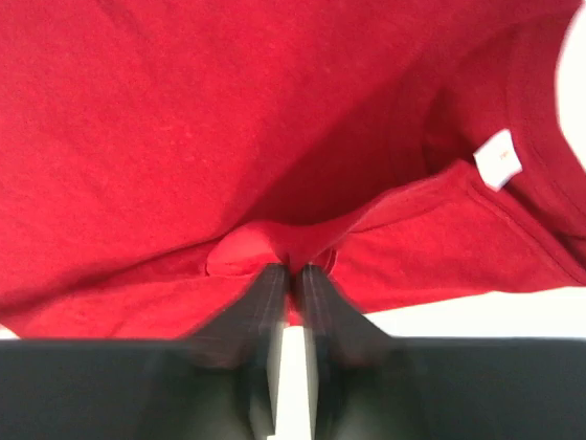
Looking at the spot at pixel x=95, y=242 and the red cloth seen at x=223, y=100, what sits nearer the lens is the red cloth seen at x=223, y=100.
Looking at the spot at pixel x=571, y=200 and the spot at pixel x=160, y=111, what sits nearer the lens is the spot at pixel x=571, y=200.
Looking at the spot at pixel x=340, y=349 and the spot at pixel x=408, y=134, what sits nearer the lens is the spot at pixel x=340, y=349.
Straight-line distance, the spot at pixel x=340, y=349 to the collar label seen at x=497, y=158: 21.3 cm.
